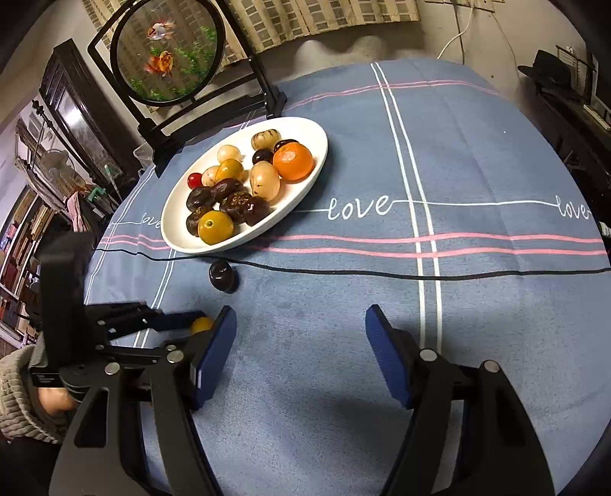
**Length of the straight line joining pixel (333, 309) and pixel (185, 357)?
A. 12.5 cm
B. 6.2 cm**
A

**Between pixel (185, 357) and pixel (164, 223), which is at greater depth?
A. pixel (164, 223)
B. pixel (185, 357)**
A

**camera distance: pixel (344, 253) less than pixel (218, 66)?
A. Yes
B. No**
A

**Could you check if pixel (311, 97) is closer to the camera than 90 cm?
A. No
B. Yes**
B

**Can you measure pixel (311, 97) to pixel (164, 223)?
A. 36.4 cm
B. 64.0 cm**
A

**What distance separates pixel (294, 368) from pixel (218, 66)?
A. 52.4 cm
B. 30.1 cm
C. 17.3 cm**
A

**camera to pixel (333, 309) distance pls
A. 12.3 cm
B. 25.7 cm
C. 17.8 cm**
C

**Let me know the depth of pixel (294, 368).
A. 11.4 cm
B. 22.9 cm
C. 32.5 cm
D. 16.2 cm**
D

